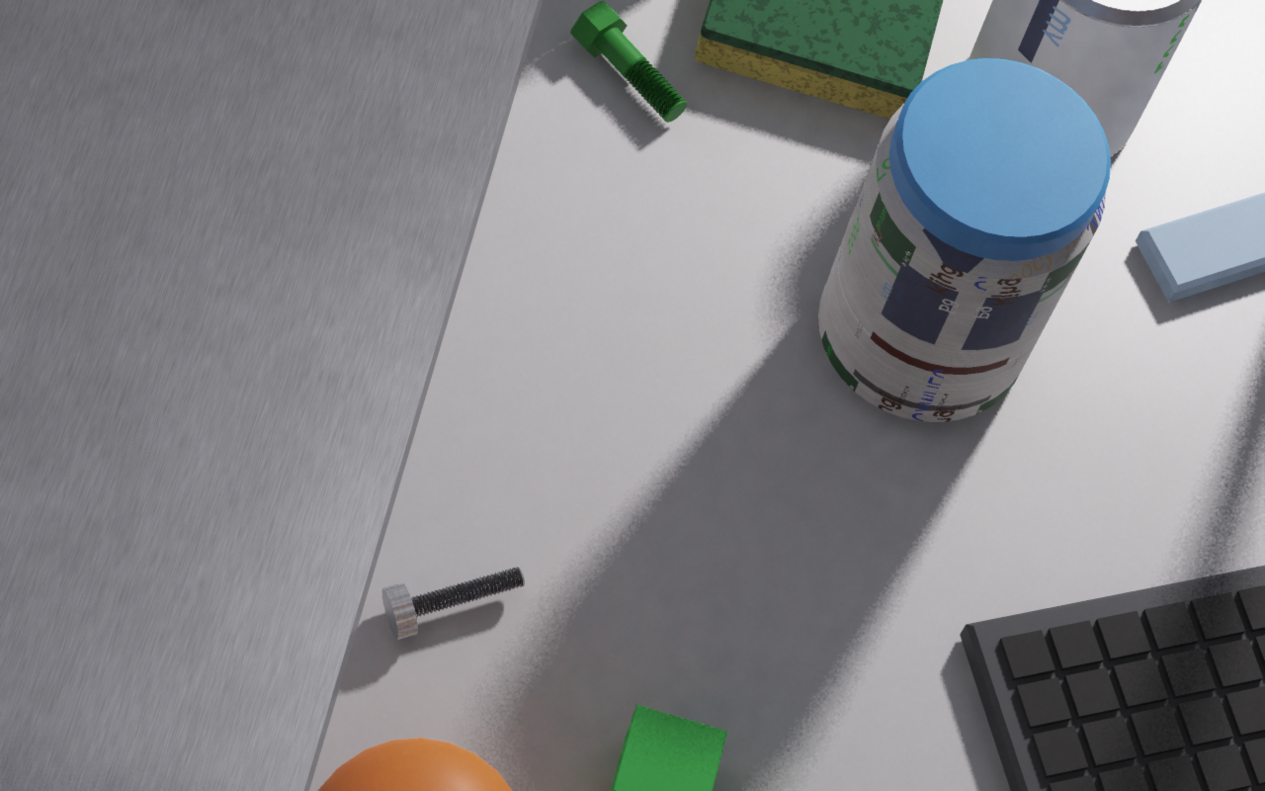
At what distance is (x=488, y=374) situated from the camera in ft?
3.406

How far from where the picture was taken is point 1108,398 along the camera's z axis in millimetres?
1067

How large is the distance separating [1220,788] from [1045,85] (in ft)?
0.851

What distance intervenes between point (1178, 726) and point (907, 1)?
319mm

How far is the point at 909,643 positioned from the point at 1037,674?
0.160 ft

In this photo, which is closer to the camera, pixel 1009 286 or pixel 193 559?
pixel 1009 286

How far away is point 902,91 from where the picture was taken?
1.094 meters

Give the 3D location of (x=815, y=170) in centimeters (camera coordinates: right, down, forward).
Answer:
(7.4, -9.1, 109.9)

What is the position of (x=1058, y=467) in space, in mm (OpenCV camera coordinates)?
(164, 28, 1050)

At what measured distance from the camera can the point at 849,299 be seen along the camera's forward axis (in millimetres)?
1014

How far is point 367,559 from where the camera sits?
167.9 cm

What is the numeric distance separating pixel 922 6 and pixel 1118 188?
4.29 inches

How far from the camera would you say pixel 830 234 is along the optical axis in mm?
1086

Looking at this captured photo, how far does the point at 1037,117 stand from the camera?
0.957 meters

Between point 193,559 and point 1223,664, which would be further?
point 193,559

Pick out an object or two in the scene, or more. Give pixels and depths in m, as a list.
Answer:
- bolt (454, 595): 0.982 m

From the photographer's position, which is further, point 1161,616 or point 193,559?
point 193,559

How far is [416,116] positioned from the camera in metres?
1.831
